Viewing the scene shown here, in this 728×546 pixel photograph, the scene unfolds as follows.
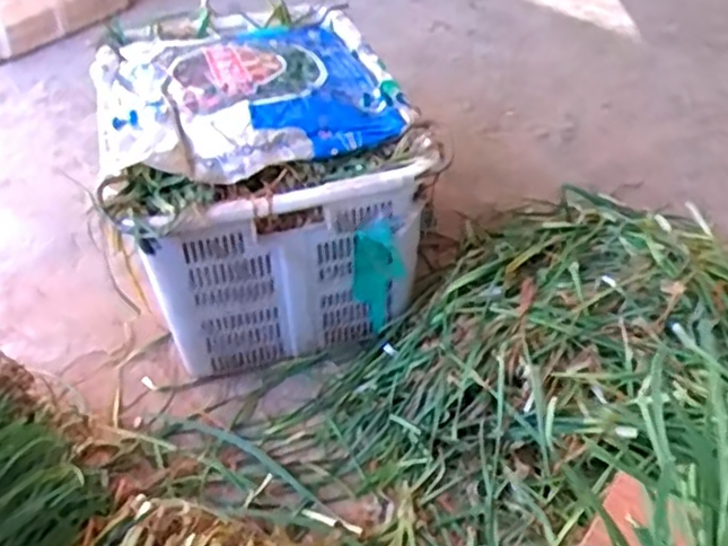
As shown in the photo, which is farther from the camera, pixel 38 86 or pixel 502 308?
pixel 38 86

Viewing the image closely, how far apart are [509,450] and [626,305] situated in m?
0.251

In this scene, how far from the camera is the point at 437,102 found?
1.746 m

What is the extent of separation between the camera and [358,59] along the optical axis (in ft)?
4.082

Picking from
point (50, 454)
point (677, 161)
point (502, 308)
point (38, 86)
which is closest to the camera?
point (50, 454)

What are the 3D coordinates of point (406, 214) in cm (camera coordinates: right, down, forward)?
(6.1, -8.2, 107.1)

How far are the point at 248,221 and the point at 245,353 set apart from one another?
255 mm

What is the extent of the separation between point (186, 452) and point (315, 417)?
0.628 ft

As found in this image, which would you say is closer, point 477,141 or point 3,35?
point 477,141

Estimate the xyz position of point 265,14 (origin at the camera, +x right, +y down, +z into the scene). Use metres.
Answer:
(-0.179, -0.474, 1.390)

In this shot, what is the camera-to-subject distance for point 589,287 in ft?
3.340

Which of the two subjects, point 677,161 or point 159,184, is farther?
point 677,161

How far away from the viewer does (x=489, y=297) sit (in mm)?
1060

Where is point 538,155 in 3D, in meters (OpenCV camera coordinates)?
(0.364, -0.245, 1.566)

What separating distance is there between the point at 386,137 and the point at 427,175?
0.284 ft

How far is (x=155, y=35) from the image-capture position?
1.323 metres

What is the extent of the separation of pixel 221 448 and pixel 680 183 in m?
1.017

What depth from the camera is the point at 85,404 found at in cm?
115.4

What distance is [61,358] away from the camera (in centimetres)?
125.7

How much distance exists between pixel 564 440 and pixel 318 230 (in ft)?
1.405

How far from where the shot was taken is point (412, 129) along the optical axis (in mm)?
1066

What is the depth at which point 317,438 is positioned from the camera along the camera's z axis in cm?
109.6

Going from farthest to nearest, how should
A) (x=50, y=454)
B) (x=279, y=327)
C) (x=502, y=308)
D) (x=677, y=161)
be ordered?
1. (x=677, y=161)
2. (x=279, y=327)
3. (x=502, y=308)
4. (x=50, y=454)
